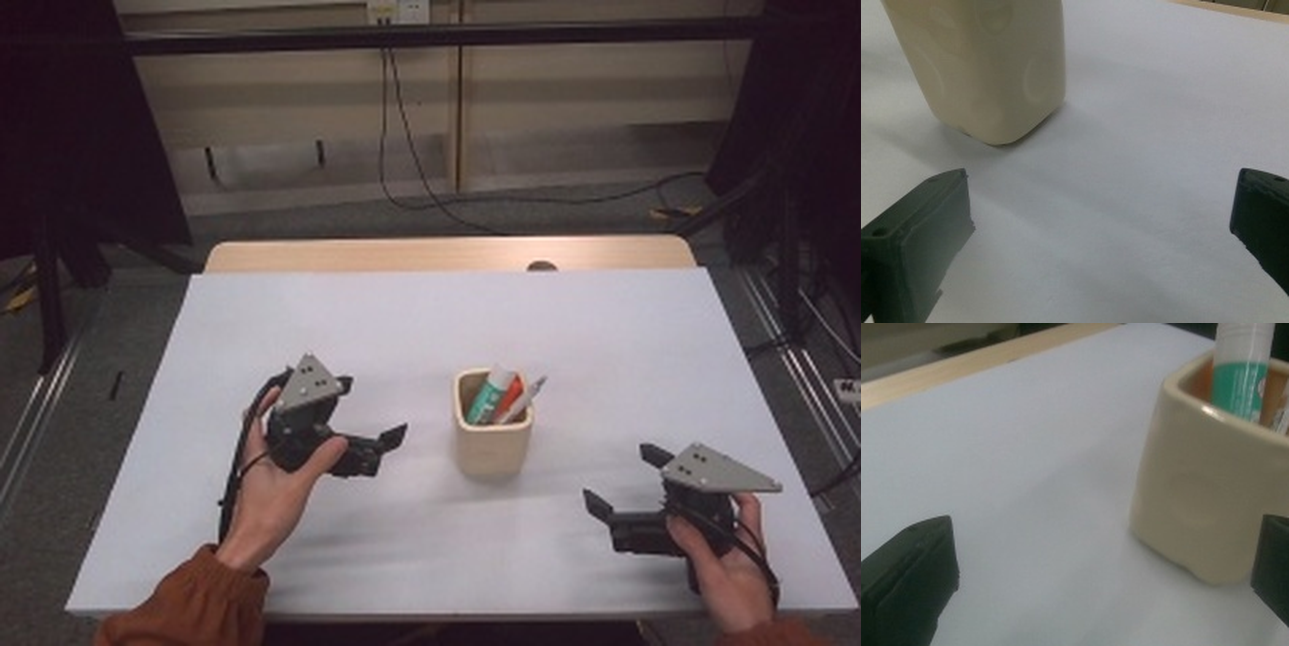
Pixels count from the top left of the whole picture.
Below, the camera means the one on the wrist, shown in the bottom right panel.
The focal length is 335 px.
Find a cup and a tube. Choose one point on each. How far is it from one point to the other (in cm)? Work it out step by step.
Cup: pixel (1223, 491), depth ≈ 15.4 cm
Tube: pixel (1243, 369), depth ≈ 15.9 cm
Difference across the image ≈ 6.0 cm
Depth difference = 15.9 - 15.4 = 0.5 cm
Straight-line distance = √(difference across the image² + depth difference²) = √(6.0² + 0.5²) = 6.0 cm
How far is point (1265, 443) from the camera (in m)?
0.13
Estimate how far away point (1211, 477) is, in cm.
15.4
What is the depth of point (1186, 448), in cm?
15.6
